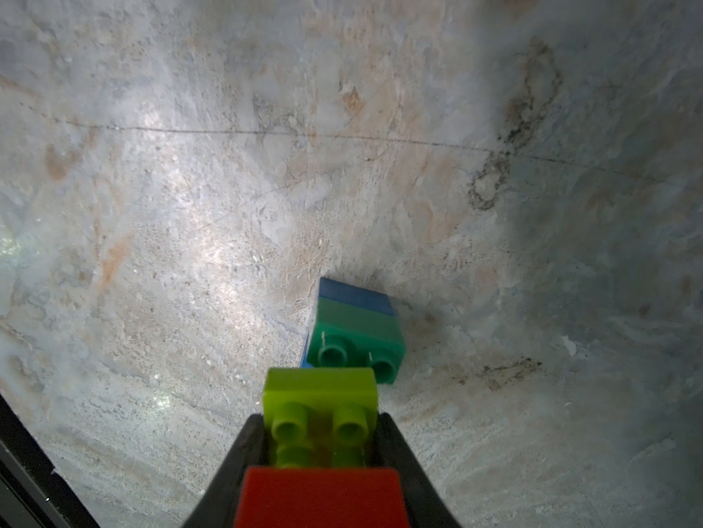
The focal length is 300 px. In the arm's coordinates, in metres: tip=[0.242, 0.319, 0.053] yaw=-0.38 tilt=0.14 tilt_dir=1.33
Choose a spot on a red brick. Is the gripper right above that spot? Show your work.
Red brick: at (320, 498)
Going straight down, the gripper lands at: (313, 430)
Error right in the picture ≈ 0.002 m
Error up in the picture ≈ 0.021 m, ignoring height (the point only appears below the landing spot because of the viewpoint)
Picture right, in the arm's axes = (cos(yaw), sin(yaw)) = (cos(-0.38), sin(-0.38)) = (0.929, -0.371)
Picture up, in the arm's axes = (-sin(yaw), cos(yaw)) = (0.371, 0.929)
Move = error right * picture right + error up * picture up = 0.002 * (0.929, -0.371) + 0.021 * (0.371, 0.929) = (0.010, 0.019) m
Goal = tip + move = (0.242, 0.319) + (0.010, 0.019) = (0.252, 0.338) m
Length of the move = sqrt(0.010^2 + 0.019^2) = 0.021 m
Lined up (within 0.02 m)? 0.021 >= 0.02, so no
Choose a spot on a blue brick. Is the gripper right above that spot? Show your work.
Blue brick: at (356, 295)
Going straight down, the gripper lands at: (313, 430)
Error right in the picture ≈ 0.018 m
Error up in the picture ≈ 0.025 m
Picture right, in the arm's axes = (cos(yaw), sin(yaw)) = (cos(-0.38), sin(-0.38)) = (0.929, -0.371)
Picture up, in the arm's axes = (-sin(yaw), cos(yaw)) = (0.371, 0.929)
Move = error right * picture right + error up * picture up = 0.018 * (0.929, -0.371) + 0.025 * (0.371, 0.929) = (0.026, 0.017) m
Goal = tip + move = (0.242, 0.319) + (0.026, 0.017) = (0.268, 0.336) m
Length of the move = sqrt(0.026^2 + 0.017^2) = 0.031 m
Lined up (within 0.02 m)? 0.031 >= 0.02, so no
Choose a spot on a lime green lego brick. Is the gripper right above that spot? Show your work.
Lime green lego brick: at (320, 389)
Going straight down, the gripper lands at: (313, 430)
Error right in the picture ≈ 0.002 m
Error up in the picture ≈ 0.024 m
Picture right, in the arm's axes = (cos(yaw), sin(yaw)) = (cos(-0.38), sin(-0.38)) = (0.929, -0.371)
Picture up, in the arm's axes = (-sin(yaw), cos(yaw)) = (0.371, 0.929)
Move = error right * picture right + error up * picture up = 0.002 * (0.929, -0.371) + 0.024 * (0.371, 0.929) = (0.011, 0.022) m
Goal = tip + move = (0.242, 0.319) + (0.011, 0.022) = (0.253, 0.341) m
Length of the move = sqrt(0.011^2 + 0.022^2) = 0.025 m
Lined up (within 0.02 m)? 0.025 >= 0.02, so no
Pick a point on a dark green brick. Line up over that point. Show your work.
Dark green brick: at (356, 336)
Going straight down, the gripper lands at: (313, 430)
Error right in the picture ≈ 0.015 m
Error up in the picture ≈ 0.021 m
Picture right, in the arm's axes = (cos(yaw), sin(yaw)) = (cos(-0.38), sin(-0.38)) = (0.929, -0.371)
Picture up, in the arm's axes = (-sin(yaw), cos(yaw)) = (0.371, 0.929)
Move = error right * picture right + error up * picture up = 0.015 * (0.929, -0.371) + 0.021 * (0.371, 0.929) = (0.022, 0.014) m
Goal = tip + move = (0.242, 0.319) + (0.022, 0.014) = (0.264, 0.333) m
Length of the move = sqrt(0.022^2 + 0.014^2) = 0.026 m
Lined up already (within 0.02 m)? 0.026 >= 0.02, so no
